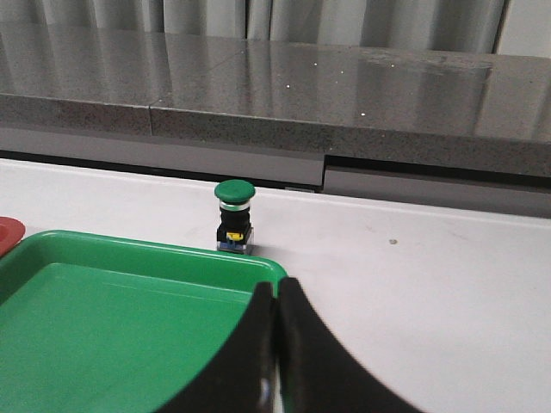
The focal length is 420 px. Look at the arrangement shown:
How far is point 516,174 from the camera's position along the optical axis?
504mm

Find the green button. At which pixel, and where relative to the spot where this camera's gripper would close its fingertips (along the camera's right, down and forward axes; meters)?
(234, 216), offset (-0.038, -0.013, 0.277)

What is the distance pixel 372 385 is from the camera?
0.218 ft

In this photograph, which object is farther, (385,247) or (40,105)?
(40,105)

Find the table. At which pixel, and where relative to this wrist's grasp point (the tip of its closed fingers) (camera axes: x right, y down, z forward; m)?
(430, 285), offset (0.146, 0.052, 0.284)

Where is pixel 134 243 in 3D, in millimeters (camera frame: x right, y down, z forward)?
(-128, 44, 396)

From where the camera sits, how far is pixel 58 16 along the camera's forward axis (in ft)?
3.693

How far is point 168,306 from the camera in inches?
14.26

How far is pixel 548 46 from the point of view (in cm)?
95.5

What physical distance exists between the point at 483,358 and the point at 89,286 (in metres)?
0.332

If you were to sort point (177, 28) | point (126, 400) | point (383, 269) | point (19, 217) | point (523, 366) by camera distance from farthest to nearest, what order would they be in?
point (177, 28), point (19, 217), point (383, 269), point (523, 366), point (126, 400)

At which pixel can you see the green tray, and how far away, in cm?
(113, 319), 34.6 cm

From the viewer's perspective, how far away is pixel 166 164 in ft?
1.908

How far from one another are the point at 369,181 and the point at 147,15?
82.3 cm

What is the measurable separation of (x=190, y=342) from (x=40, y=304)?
5.40 inches

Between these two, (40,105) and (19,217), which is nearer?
(19,217)

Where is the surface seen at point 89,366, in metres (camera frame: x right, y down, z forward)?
(-0.131, 0.121, 0.306)

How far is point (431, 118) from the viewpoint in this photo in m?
0.533

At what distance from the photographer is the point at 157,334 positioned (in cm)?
33.4
